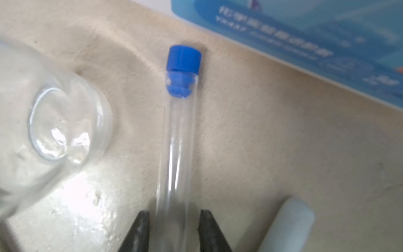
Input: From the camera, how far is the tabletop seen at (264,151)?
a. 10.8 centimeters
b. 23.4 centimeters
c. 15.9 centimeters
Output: a
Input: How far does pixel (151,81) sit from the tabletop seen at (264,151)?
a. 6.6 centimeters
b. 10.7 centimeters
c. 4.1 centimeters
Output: a
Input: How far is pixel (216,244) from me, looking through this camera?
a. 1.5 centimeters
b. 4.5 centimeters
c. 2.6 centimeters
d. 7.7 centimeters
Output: d
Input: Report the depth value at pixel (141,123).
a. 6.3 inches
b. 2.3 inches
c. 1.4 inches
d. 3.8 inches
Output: d
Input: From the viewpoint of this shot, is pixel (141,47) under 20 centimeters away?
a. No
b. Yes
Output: b
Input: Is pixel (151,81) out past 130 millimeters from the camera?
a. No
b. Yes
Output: a
